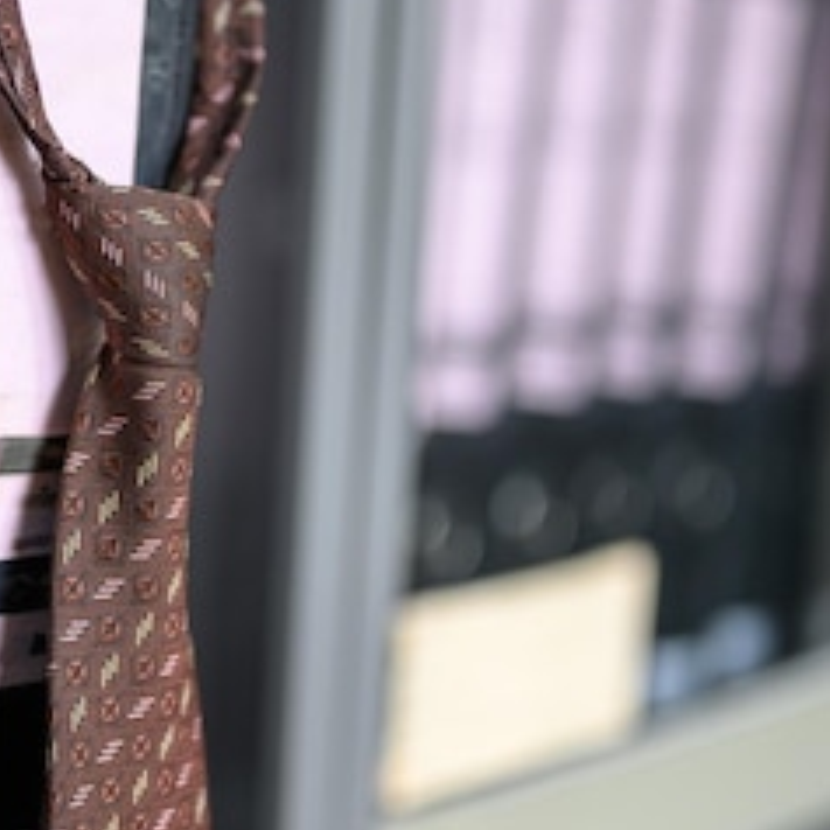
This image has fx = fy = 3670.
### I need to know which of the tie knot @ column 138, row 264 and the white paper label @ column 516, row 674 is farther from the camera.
the white paper label

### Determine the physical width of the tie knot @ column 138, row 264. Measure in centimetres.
2.9 centimetres

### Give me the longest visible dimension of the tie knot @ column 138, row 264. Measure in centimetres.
4.2 centimetres

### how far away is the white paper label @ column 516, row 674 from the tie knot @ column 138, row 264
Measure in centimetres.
66.1 centimetres

